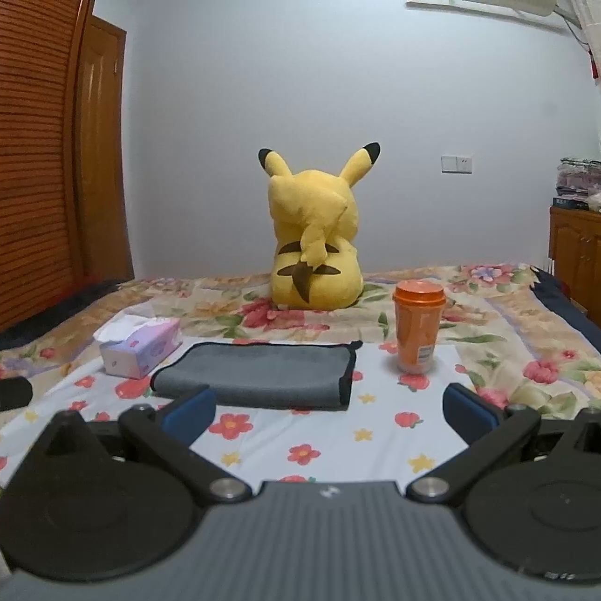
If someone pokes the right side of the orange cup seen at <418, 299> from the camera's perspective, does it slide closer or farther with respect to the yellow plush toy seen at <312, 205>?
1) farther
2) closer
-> 2
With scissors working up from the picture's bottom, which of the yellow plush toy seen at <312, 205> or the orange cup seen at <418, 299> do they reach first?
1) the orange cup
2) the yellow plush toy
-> 1
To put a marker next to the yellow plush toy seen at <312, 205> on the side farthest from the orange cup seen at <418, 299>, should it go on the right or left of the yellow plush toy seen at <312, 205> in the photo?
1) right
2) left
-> 2
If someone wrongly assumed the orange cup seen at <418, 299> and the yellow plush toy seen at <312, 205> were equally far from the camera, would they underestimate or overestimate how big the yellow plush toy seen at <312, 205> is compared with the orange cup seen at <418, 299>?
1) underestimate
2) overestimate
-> 1
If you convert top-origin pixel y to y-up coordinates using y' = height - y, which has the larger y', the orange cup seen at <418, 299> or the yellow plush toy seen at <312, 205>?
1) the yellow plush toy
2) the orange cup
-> 1
